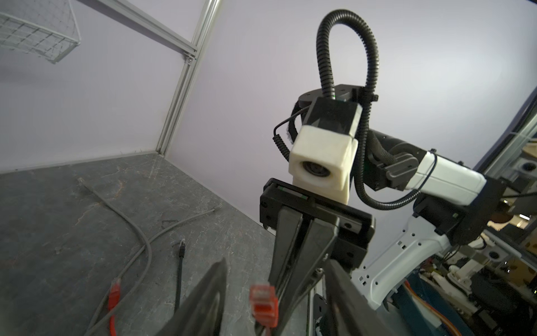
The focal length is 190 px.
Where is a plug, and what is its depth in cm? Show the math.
Position in the image: (263, 304)
Edge pixels: (251, 306), (278, 306)
Span in pixels = 278 - 251 = 27 px
Real span ≈ 1.4 cm
Distance from the camera = focal length × real span / span in pixels = 190 × 1.4 / 27 = 9.9 cm
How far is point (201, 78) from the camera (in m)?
0.74
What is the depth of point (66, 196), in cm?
41.0
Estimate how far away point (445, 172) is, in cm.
31.0
